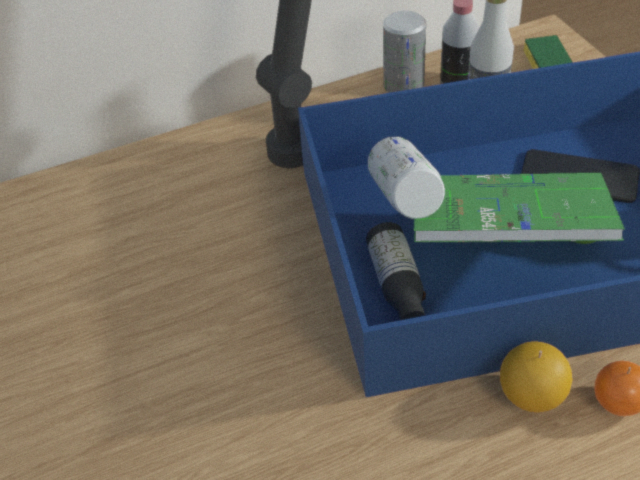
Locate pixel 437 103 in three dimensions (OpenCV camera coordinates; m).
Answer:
(0.165, -0.192, 1.226)

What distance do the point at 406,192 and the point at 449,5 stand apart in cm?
68.5

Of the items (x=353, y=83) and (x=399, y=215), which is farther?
(x=353, y=83)

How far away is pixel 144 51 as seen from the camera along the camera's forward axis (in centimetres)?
139.4

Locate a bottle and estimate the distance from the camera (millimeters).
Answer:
(457, 42), 1321 millimeters

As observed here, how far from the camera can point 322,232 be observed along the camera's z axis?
45.82 inches

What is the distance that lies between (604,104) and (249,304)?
60.8 centimetres

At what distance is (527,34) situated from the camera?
1.499 metres

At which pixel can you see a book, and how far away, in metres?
(522, 209), 1.049 metres

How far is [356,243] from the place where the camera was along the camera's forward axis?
117.0 cm

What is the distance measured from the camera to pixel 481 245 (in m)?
1.154

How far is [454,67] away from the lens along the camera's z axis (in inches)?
53.32

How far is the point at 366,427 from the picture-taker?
0.976 metres

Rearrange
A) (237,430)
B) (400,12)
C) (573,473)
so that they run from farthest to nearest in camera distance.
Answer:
(400,12) > (237,430) > (573,473)

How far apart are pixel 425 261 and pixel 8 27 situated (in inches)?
27.45

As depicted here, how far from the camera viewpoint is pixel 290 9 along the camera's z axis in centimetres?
113.4

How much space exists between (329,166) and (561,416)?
1.628 feet

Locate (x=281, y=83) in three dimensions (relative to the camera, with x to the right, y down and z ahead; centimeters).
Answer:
(-5.2, -21.1, 118.0)
